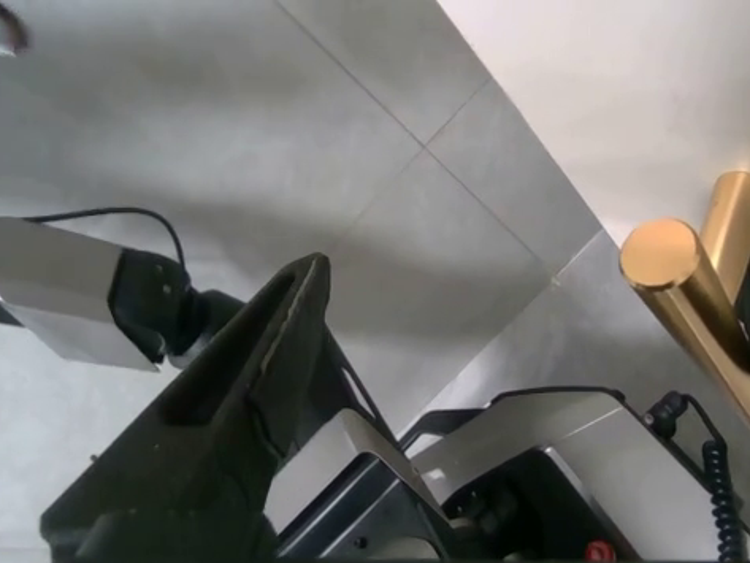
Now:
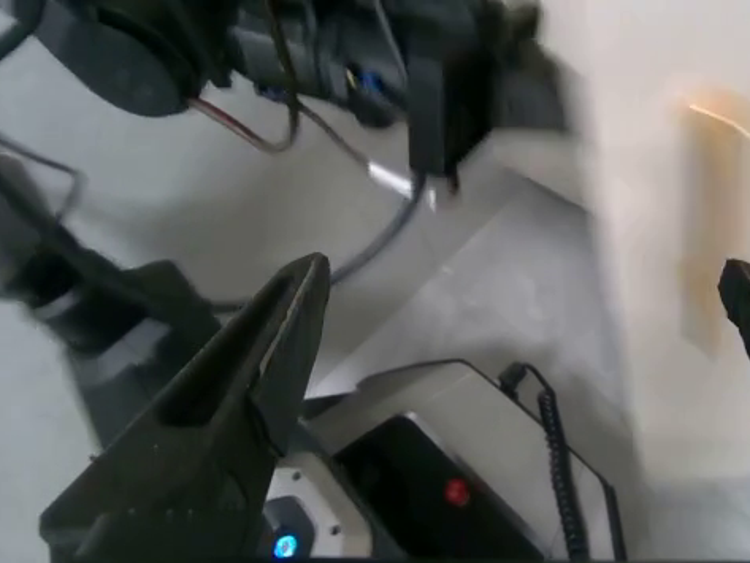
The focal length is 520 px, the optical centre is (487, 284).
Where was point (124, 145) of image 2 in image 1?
[246, 190]
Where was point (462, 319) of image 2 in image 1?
[621, 318]
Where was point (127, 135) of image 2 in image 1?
[247, 180]
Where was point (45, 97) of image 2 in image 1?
[167, 162]
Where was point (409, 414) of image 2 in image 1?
[548, 449]
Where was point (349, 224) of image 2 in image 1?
[488, 223]
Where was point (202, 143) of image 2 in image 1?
[319, 173]
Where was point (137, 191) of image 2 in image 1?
[267, 229]
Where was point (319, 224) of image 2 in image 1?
[455, 228]
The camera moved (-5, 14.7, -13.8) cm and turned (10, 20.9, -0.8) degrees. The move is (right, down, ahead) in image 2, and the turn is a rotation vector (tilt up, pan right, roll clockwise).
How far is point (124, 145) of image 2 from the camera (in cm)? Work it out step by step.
Same point in image 1: (246, 190)
Lens distortion: small
Without the rotation = (246, 190) rotated by (-10, -20.9, 0.8) degrees = (-37, 263)
Parallax in x = -37 - 124 = -161 px
Pixels from centre = -37 - 487 = -524 px
Depth = (focal length * move right - pixels from centre * move ahead) / parallax = (520 * (-5) - (-524) * (-13.8)) / (-161) = (-2600 - 7231.2) / (-161) = -9831.2 / (-161) = 61.1 cm
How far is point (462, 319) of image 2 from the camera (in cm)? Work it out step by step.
Same point in image 1: (621, 318)
Lens distortion: small
Without the rotation = (621, 318) rotated by (-10, -20.9, 0.8) degrees = (428, 411)
Parallax in y = 411 - 319 = 92 px
Pixels from centre = 411 - 284 = 127 px
Depth = (focal length * move down - pixels from centre * move ahead) / parallax = (520 * 14.7 - 127 * (-13.8)) / 92 = (7644 - (-1752.6)) / 92 = 9396.6 / 92 = 102.1 cm
